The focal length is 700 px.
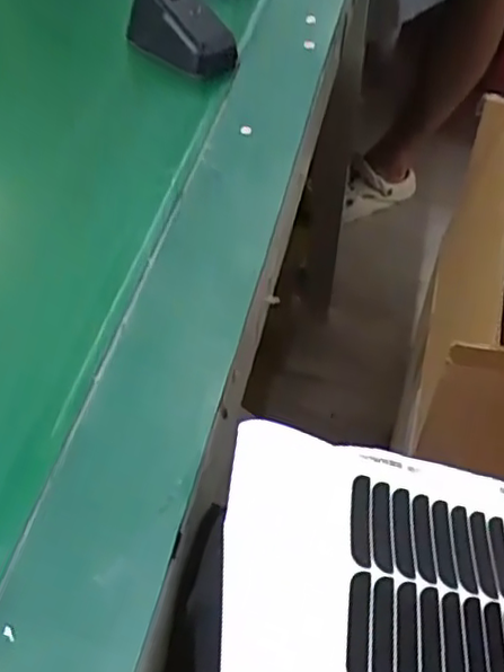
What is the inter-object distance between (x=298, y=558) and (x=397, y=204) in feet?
4.418

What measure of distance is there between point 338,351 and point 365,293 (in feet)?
0.415

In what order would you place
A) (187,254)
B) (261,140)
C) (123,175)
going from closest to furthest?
(187,254)
(261,140)
(123,175)

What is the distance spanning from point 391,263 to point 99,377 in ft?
3.786

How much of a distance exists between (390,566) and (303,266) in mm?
1024

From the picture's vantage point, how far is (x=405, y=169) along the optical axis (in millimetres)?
1559

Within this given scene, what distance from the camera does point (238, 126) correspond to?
1.393 feet

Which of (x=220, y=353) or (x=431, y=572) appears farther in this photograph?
(x=220, y=353)

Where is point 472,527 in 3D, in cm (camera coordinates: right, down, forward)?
(9.0, 7.7, 27.1)

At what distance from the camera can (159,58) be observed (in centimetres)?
48.1

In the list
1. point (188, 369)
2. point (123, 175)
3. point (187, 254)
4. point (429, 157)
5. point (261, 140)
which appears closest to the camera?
point (188, 369)

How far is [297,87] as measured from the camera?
1.573 ft

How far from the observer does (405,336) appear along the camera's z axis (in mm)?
1331

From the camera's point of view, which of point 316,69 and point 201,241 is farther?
point 316,69

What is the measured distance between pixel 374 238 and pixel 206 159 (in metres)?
1.063

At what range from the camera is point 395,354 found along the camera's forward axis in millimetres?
1323

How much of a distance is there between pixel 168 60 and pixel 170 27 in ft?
0.063

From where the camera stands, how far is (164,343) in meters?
0.319

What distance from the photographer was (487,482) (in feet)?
0.975

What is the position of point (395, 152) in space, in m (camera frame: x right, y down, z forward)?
(0.306, -0.384, 1.525)

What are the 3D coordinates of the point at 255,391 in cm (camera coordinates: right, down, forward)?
(0.7, 10.1, 125.3)

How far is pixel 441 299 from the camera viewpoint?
773 millimetres

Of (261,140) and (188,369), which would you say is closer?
(188,369)
